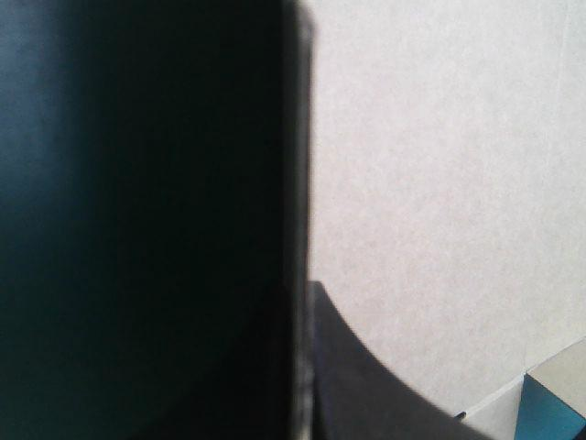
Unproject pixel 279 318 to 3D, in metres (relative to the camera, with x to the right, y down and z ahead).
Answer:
(-0.002, 0.026, 0.096)

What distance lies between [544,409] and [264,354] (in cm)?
29.2

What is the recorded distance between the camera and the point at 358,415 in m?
0.063

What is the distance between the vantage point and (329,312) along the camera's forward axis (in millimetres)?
98

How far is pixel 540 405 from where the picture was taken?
29.5 cm

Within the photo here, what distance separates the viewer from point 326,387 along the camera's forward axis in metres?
0.071

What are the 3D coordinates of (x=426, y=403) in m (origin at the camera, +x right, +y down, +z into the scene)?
(0.020, 0.030, 0.066)

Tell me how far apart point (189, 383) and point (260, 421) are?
0.098 m

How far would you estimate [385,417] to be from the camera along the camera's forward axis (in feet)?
0.203

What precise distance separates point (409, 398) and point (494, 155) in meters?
0.184

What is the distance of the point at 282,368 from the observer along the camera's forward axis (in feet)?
0.261

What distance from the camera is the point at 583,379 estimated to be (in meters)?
0.300

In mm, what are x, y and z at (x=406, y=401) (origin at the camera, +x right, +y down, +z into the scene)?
(17, 30, 66)

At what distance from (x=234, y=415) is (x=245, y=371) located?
0.013 meters

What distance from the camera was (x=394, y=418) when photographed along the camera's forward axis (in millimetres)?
62

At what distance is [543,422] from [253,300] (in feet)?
0.820

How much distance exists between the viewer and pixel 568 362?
1.009ft
